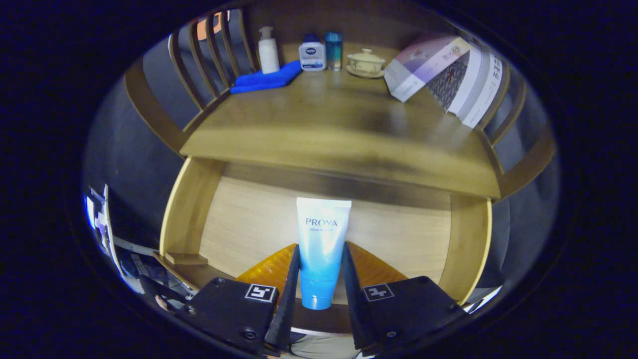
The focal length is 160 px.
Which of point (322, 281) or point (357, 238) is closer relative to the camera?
point (322, 281)

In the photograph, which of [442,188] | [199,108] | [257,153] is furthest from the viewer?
[199,108]

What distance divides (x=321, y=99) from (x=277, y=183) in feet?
0.621

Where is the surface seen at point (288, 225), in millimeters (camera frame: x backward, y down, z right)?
(-258, 85, -59)

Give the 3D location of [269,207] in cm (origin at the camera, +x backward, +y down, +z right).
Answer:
(-27.5, 5.4, -9.7)

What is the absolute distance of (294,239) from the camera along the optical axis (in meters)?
0.247

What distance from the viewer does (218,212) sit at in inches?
10.62

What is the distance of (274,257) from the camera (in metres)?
0.110

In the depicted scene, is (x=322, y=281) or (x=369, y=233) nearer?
(x=322, y=281)

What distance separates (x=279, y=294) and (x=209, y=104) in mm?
379

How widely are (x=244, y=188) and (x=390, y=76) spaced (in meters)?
0.385

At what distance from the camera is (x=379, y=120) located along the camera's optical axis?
20.0 centimetres

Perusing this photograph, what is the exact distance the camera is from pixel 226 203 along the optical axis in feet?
0.917

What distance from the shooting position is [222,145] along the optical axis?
0.650 ft

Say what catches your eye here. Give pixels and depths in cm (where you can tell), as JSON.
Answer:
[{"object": "white pump bottle", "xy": [267, 51]}, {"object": "white jar", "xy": [312, 54]}, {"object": "blue cloth", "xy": [266, 78], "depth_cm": 25.5}, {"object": "white-and-blue tube", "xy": [321, 249], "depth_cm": 12.3}, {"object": "open drawer", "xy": [239, 224], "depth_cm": 26.0}, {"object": "bench", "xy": [338, 134], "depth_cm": 19.0}]

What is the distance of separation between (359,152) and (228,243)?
0.942 feet

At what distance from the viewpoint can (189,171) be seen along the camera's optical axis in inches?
8.20

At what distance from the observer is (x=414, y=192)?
264 millimetres
